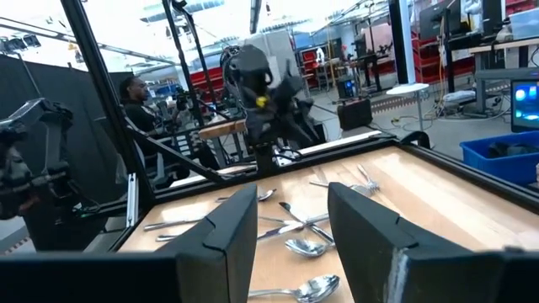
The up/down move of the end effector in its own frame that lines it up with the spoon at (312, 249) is 0.23 m down.
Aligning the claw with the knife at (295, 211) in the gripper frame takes 0.04 m to the right and 0.25 m down.
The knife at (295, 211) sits 0.54 m from the camera.
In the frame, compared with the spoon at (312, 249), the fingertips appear higher.
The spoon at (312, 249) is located 0.33 m from the end effector's fingertips.
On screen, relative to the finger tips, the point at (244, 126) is higher.
